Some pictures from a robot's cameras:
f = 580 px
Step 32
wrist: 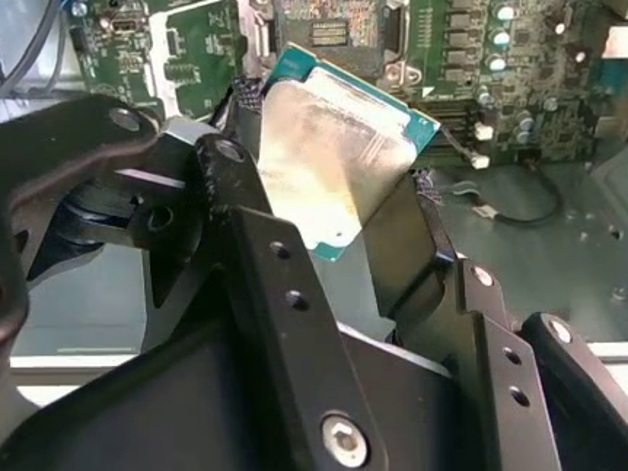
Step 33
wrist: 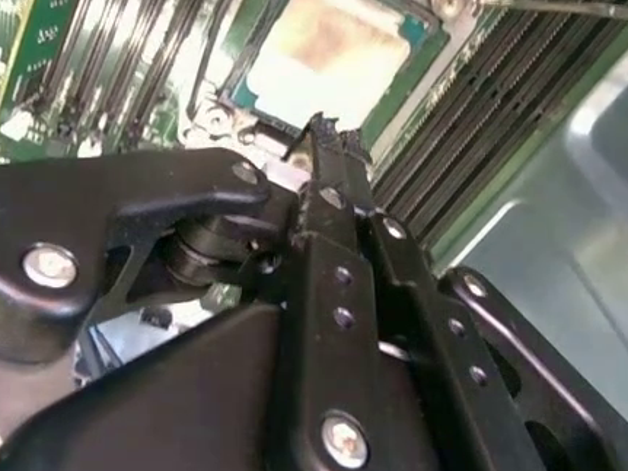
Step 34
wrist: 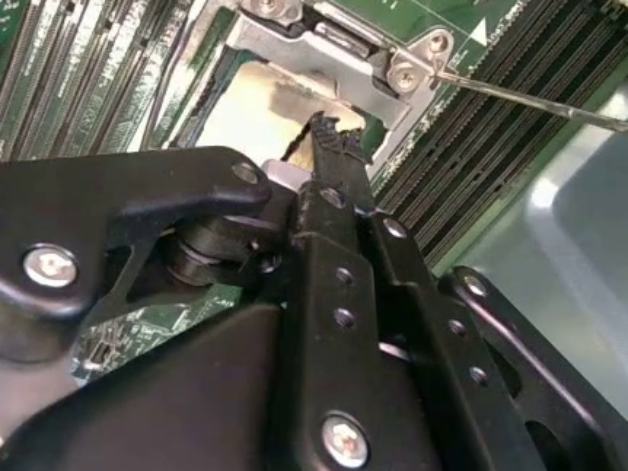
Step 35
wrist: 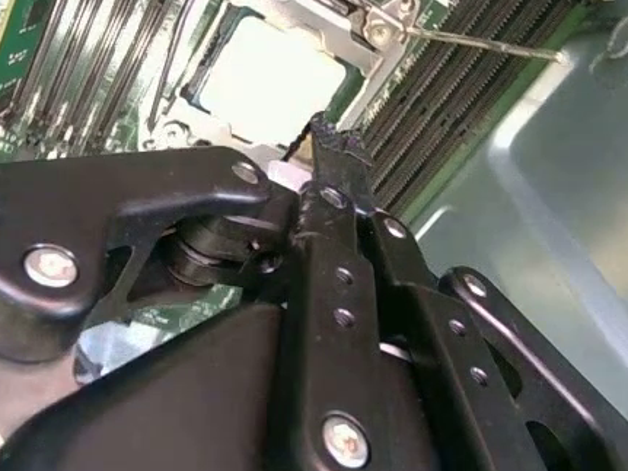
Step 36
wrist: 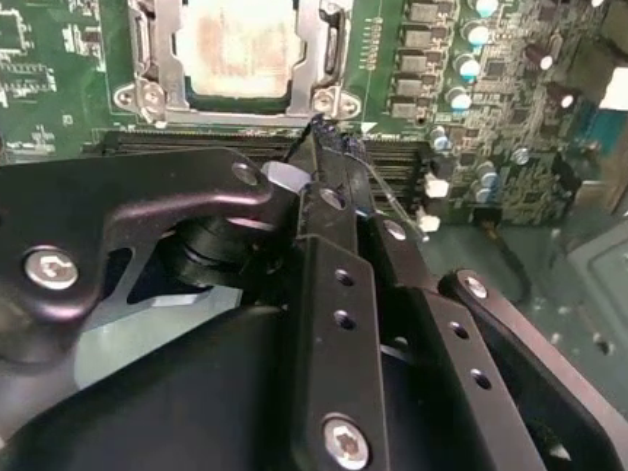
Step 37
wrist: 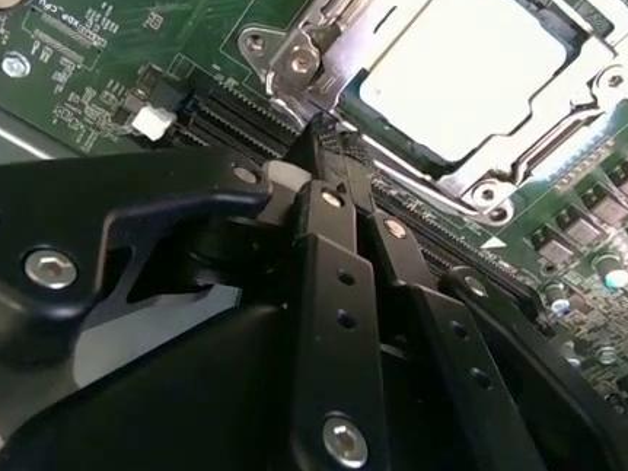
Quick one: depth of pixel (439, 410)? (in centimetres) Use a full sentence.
The camera sees pixel (439, 410) at a depth of 8.2 centimetres.
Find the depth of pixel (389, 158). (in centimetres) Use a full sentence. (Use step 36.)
The camera sees pixel (389, 158) at a depth of 26.1 centimetres.
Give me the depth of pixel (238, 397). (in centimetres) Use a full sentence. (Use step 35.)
The depth of pixel (238, 397) is 7.1 centimetres.
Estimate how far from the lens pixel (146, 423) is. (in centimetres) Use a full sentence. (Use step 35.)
The depth of pixel (146, 423) is 6.1 centimetres.
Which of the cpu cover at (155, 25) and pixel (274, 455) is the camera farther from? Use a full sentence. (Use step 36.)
Out of the cpu cover at (155, 25) and pixel (274, 455), the one further from the camera is the cpu cover at (155, 25).
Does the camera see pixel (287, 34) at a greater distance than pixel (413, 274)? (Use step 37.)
Yes.
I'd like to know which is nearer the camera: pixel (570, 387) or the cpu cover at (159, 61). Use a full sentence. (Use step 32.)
The nearer to the camera, of pixel (570, 387) and the cpu cover at (159, 61), is pixel (570, 387).
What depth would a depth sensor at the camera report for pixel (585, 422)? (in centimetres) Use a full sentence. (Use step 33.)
Pixel (585, 422) lies at roughly 10.0 centimetres from the camera.
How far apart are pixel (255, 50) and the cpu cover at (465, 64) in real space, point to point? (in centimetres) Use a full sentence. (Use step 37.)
Taking depth into account, pixel (255, 50) and the cpu cover at (465, 64) are 5.6 centimetres apart.
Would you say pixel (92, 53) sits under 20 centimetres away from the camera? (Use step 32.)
No.
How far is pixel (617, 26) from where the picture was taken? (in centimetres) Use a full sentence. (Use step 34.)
Pixel (617, 26) appears at a camera distance of 16.9 centimetres.
